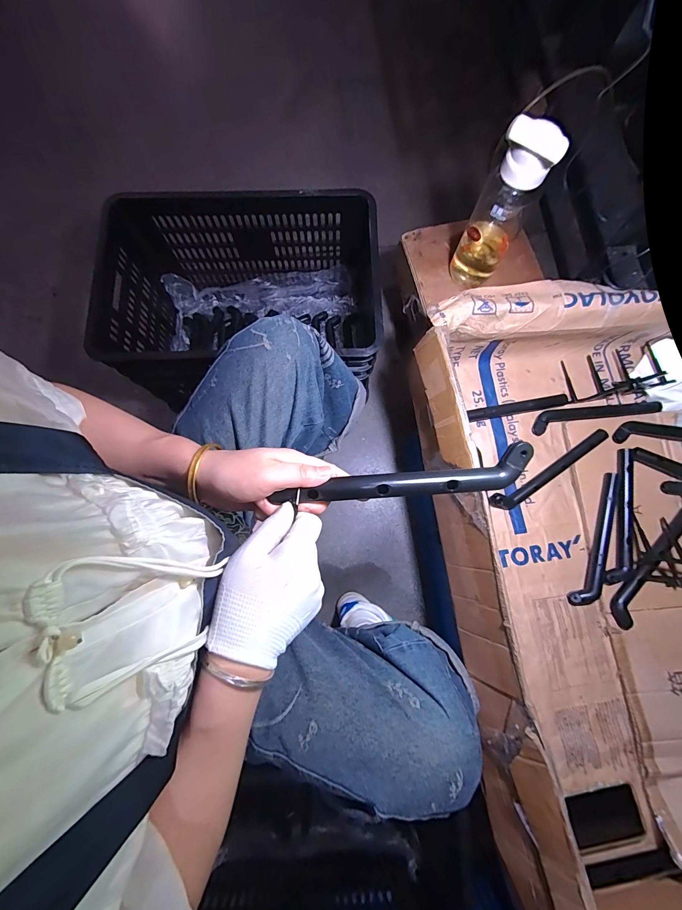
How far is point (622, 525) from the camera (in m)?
0.594
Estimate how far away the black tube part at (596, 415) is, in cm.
64.8
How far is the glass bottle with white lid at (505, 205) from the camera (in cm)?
57.5
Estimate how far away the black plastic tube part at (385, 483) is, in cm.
31.4
